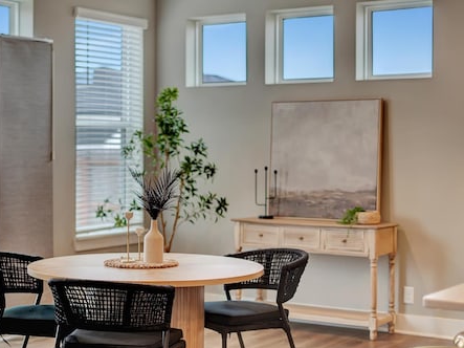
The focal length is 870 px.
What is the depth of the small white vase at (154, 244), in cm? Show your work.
Edges: (154, 218), (153, 265)
True span: about 22.8 cm
Apparent span = sqrt((154 - 153)^2 + (265 - 218)^2) = 47 px
Distance = focal length * true span / apparent span = 870 * 22.8 / 47 = 422.0 cm
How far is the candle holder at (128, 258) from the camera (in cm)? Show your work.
Edges: (128, 211), (128, 262)
True span: about 25.7 cm
Apparent span = 262 - 211 = 51 px
Distance = focal length * true span / apparent span = 870 * 25.7 / 51 = 438.4 cm
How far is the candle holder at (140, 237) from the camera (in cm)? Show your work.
Edges: (140, 226), (140, 260)
True span: about 16.6 cm
Apparent span = 260 - 226 = 34 px
Distance = focal length * true span / apparent span = 870 * 16.6 / 34 = 424.8 cm
